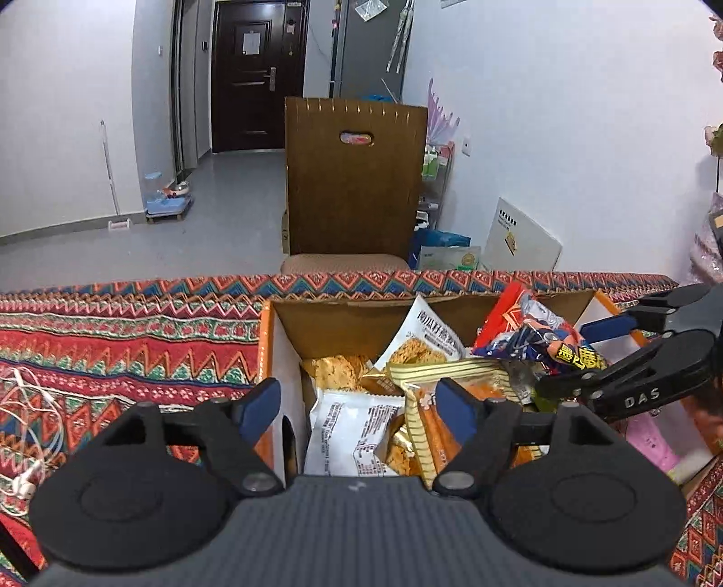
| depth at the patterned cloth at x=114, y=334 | 0.278 metres |
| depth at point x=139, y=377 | 0.243 metres |
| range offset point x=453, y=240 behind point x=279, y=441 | 1.425 metres |
